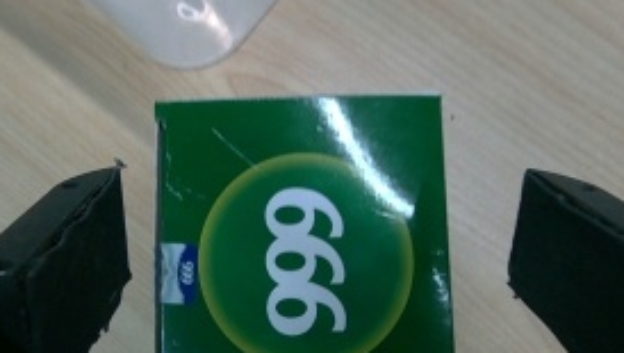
> Which of the surface at (151,35) and the surface at (554,210) is at the greater distance from the camera?
The surface at (151,35)
> Estimate the distance from the camera to the surface at (60,304).
About 69mm
> The surface at (383,124) and the surface at (60,304): distance?
About 86mm
> The surface at (383,124): more than 300mm from the lens or not?
No
> Estimate depth: the surface at (158,48).
About 205mm
> How long would a straight line from the surface at (5,126) to the surface at (554,210) be?
About 206mm
> I need the actual distance from the surface at (151,35) to the surface at (158,48), not the on-screen one.
About 7mm
